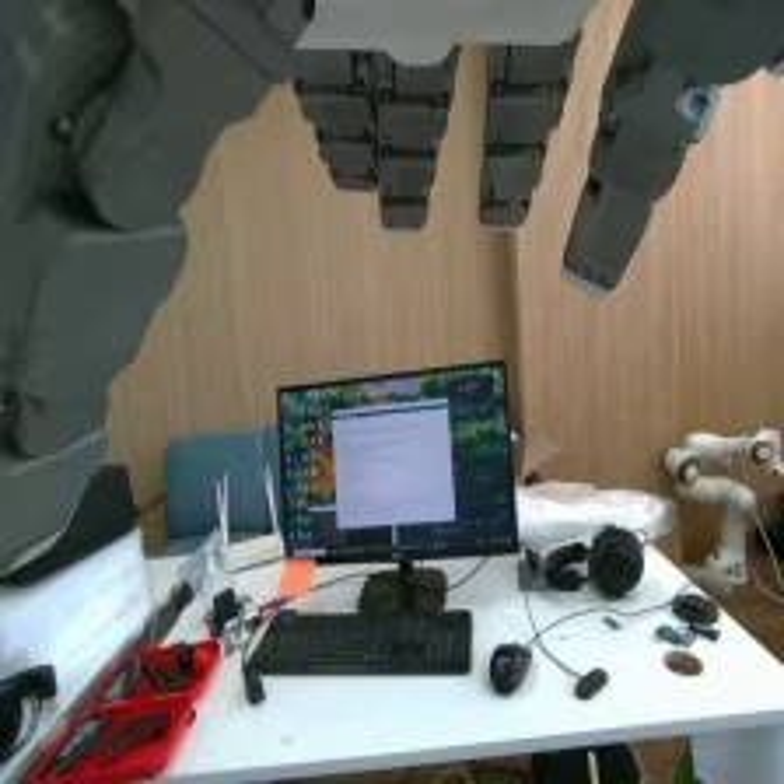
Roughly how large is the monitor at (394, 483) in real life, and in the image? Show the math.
Actual size ≈ 52.7 cm
Opposite edges: (285, 491), (512, 475)
Size in the image = √((512 − 285)² + (491 − 475)²) = 228 px
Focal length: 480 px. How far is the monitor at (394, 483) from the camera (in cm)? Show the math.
Distance = focal length × actual size / size in the image = 480 × 52.7 / 228 = 110.9 cm
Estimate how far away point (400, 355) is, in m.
2.75
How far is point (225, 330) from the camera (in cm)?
274.4
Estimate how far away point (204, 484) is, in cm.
249.5
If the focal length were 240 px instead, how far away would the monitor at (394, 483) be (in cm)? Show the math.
Distance = focal length × actual size / size in the image = 240 × 52.7 / 228 = 55.5 cm
